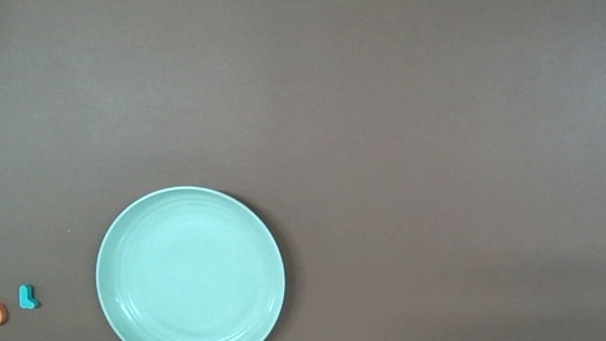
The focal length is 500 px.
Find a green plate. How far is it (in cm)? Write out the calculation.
Position in the image: (191, 278)
Edges: (96, 279), (286, 279)
Apparent size = 286 - 96 = 190 px
True size ~ 20.0 cm
Depth = focal length * true size / apparent size = 500 * 20.0 / 190 = 52.6 cm
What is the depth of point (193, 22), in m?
0.52
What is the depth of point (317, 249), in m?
0.55
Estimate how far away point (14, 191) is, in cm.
54.2
